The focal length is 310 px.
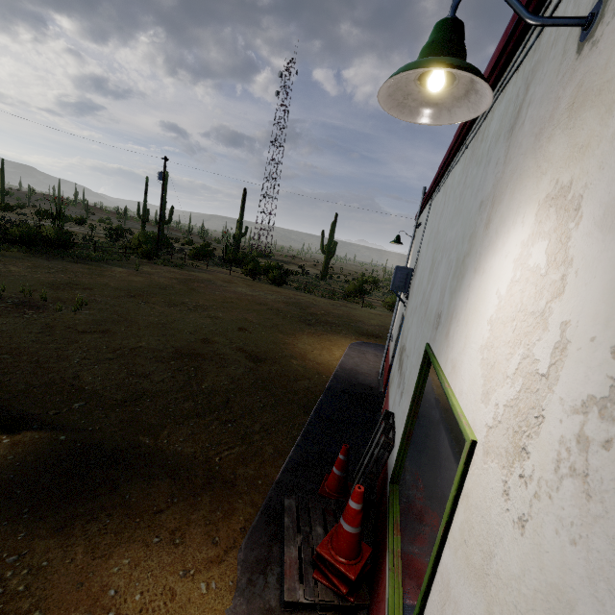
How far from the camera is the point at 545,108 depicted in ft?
4.61

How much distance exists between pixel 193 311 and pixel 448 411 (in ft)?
38.4

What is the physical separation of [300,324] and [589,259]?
1274cm

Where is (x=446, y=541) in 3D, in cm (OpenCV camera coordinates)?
(63, 106, 139)

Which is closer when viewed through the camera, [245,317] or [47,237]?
[245,317]

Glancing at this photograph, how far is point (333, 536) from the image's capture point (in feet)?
9.80

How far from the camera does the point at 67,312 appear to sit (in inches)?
368

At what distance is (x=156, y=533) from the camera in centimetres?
321

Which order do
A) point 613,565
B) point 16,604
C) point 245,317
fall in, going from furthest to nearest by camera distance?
point 245,317 → point 16,604 → point 613,565

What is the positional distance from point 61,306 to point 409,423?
1054 cm

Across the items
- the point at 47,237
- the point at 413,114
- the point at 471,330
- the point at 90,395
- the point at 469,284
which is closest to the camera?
the point at 413,114

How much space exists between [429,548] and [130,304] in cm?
1253

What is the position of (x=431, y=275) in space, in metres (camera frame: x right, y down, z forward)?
(1.55, -0.40, 3.84)

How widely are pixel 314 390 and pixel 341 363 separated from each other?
7.78 ft

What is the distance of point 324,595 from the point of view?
112 inches

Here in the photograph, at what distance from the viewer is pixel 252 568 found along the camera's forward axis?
3.09m

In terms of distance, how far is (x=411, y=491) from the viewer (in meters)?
2.51

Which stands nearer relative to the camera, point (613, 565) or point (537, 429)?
point (613, 565)

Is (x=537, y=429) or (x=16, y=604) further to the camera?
(x=16, y=604)

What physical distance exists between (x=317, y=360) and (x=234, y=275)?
21.1 m

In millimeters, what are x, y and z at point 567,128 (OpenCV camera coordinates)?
(969, -668, 1146)

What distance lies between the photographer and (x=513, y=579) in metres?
0.85

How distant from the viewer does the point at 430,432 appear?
233cm
